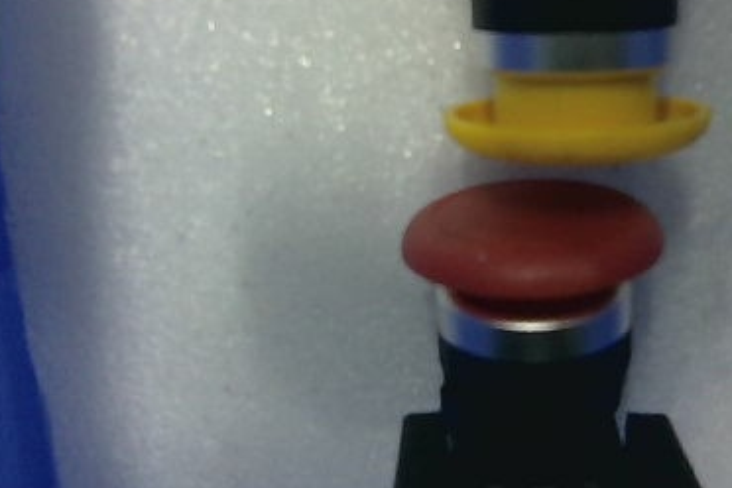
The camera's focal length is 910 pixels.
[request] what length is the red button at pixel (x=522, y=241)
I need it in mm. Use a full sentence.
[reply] A ruler laid along the red button at pixel (x=522, y=241) would read about 38 mm.
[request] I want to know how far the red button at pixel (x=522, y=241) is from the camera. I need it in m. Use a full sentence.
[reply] The z-distance from the camera to the red button at pixel (x=522, y=241) is 0.130 m.
